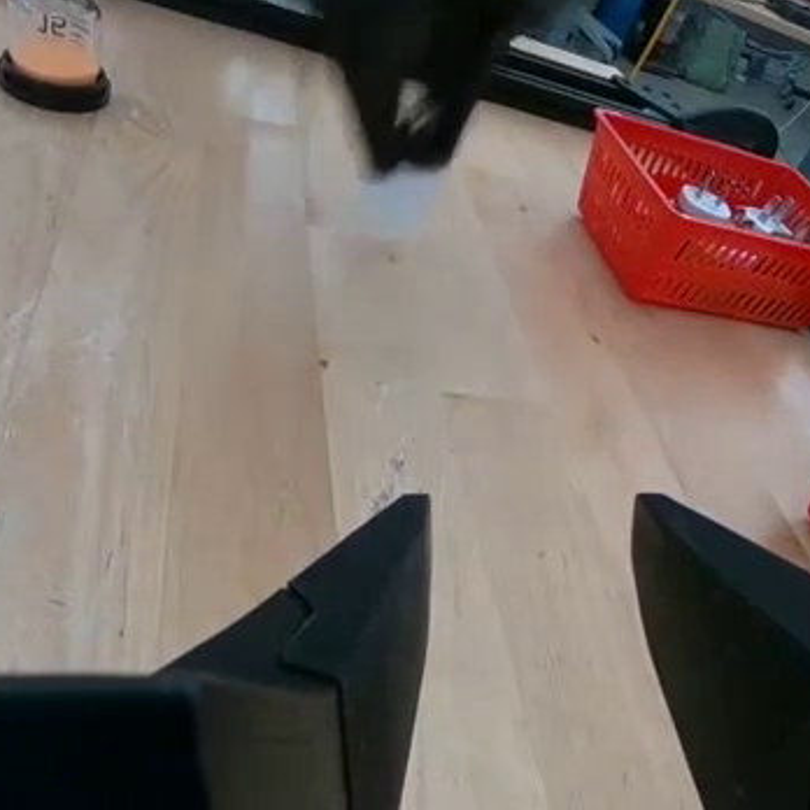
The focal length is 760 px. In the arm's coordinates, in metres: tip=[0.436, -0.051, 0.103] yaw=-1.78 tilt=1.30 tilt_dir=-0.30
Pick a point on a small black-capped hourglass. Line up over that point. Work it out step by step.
Small black-capped hourglass: pixel (52, 75)
Spot straight below the gripper: below the picture
Gap right in the picture ~ -0.178 m
Gap up in the picture ~ 0.271 m
Picture right, in the arm's axes = (cos(yaw), sin(yaw)) = (cos(-1.78), sin(-1.78)) = (-0.208, -0.978)
Picture up, in the arm's axes = (-sin(yaw), cos(yaw)) = (0.978, -0.208)
Move = gap right * picture right + gap up * picture up = -0.178 * (-0.208, -0.978) + 0.271 * (0.978, -0.208) = (0.302, 0.118) m
New position = tip + move = (0.436, -0.051) + (0.302, 0.118) = (0.738, 0.067) m
Length of the move = sqrt(0.302**2 + 0.118**2) = 0.324 m
Lined up already (within 0.02 m)? 0.324 >= 0.02, so no
